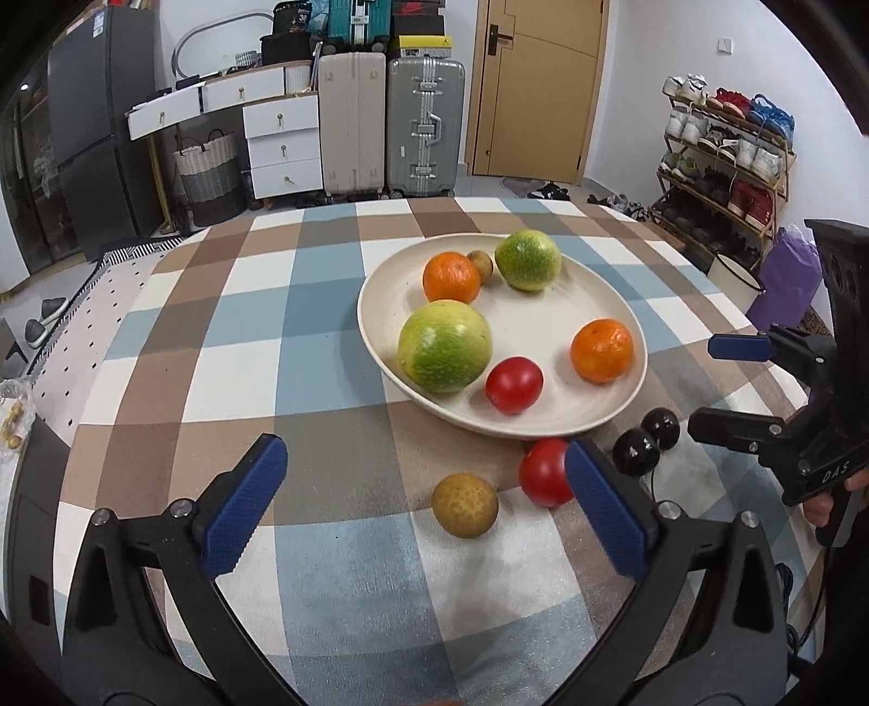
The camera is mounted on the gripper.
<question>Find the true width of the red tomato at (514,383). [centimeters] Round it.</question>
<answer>roughly 4 centimeters</answer>
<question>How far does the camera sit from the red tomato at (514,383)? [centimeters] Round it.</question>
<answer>About 20 centimeters.</answer>
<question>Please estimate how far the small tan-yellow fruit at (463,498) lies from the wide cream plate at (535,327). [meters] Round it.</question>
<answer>I get 0.18 meters.</answer>
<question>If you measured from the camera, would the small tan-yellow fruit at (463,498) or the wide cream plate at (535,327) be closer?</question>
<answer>The closer one is the small tan-yellow fruit.</answer>
